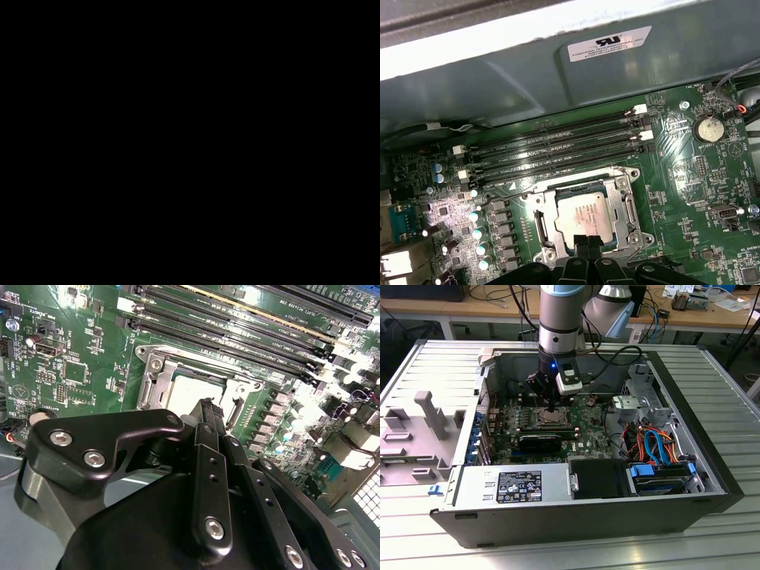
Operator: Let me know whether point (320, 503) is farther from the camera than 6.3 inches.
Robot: yes
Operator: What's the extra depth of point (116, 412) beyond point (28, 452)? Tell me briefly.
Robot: I'd say 4.9 inches.
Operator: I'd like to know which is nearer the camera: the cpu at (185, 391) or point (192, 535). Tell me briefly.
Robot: Pretty sure it's point (192, 535).
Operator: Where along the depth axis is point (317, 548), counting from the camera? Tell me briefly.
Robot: Somewhere near 3.4 inches.
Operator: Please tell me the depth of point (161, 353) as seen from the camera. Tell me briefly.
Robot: Somewhere near 6.7 inches.
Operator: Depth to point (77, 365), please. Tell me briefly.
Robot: 6.9 inches from the camera.
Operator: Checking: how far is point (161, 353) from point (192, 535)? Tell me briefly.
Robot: About 5.4 inches apart.
